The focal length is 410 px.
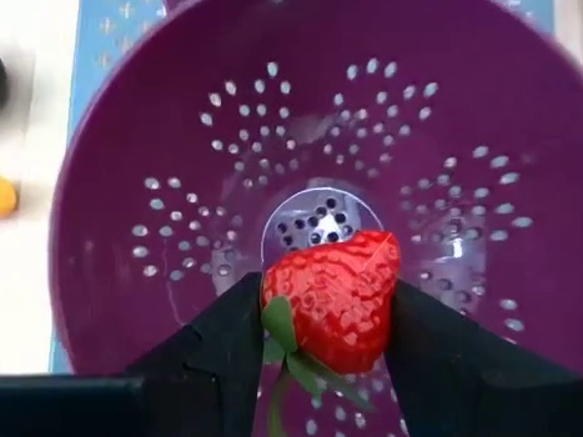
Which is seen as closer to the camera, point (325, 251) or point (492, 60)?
point (325, 251)

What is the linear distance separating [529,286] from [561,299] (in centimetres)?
1.1

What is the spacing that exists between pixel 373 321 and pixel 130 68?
8.5cm

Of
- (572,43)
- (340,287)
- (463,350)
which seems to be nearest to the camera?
(463,350)

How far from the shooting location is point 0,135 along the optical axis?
0.29m

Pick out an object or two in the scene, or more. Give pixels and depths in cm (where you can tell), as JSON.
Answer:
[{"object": "purple colander", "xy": [131, 242]}, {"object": "strawberry", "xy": [332, 300], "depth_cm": 8.6}]

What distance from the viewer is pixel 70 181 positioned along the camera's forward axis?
0.310 ft

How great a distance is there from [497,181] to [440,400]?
0.328 ft

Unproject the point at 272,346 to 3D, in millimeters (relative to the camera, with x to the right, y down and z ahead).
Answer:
(-5, 31, 96)

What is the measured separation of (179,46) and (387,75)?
0.07 meters

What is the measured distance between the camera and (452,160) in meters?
0.16

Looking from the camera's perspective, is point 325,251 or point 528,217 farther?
point 528,217

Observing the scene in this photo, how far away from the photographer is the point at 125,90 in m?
0.10

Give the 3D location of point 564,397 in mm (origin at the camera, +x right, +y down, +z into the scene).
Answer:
(30, 20, 44)

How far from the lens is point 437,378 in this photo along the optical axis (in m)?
0.07

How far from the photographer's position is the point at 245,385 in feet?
0.25

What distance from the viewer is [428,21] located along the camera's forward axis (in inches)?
4.98

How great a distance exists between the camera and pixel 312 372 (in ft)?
0.31
